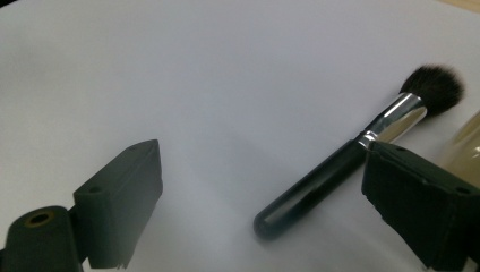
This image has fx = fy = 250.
how wide the black handle seen at (303, 195) is? 15 millimeters
Could you tell me how long the black handle seen at (303, 195) is in the real world? 79 millimeters
Could you estimate how far the black comb-headed brush is from the camera? 152 millimeters
Length of the straight line joining the black handle seen at (303, 195) and the black comb-headed brush seen at (433, 87)? 107 millimeters
